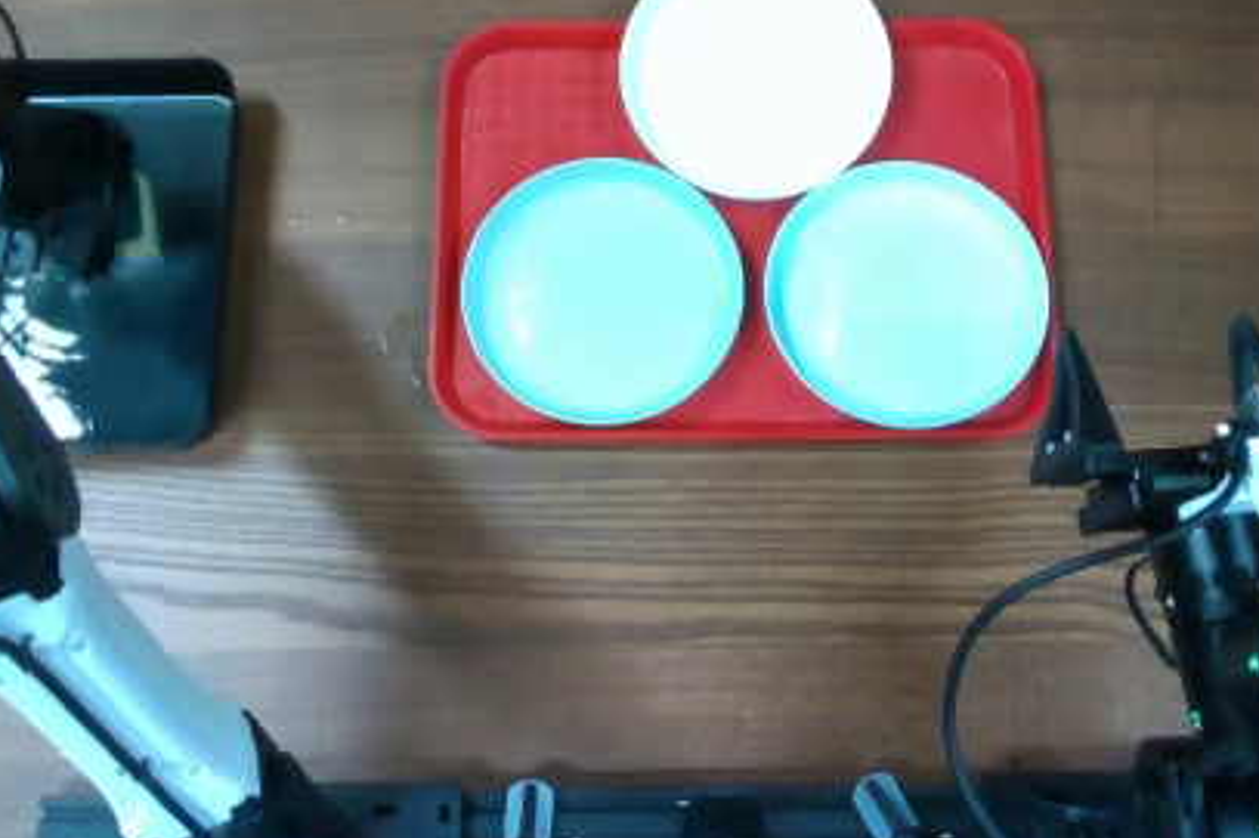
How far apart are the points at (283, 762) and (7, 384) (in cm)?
27.5
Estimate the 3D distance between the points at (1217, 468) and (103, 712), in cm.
51.8
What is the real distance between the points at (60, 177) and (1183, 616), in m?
0.647
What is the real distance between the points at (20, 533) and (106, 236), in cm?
38.6
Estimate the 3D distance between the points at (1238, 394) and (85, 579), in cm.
57.6
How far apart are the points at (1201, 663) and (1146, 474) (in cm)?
9.2
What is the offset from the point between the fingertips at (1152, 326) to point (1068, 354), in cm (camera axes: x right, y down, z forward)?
-5.0, 1.4, -2.0
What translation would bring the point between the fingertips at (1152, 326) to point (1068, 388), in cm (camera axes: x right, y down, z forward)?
-4.7, 3.2, -1.1
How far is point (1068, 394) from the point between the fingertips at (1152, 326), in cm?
6.0
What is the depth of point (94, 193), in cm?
84.6
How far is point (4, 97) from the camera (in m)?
0.713
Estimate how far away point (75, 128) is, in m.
0.854
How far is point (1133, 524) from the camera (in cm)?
72.0
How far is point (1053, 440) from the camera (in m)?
0.729
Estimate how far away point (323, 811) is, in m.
0.738
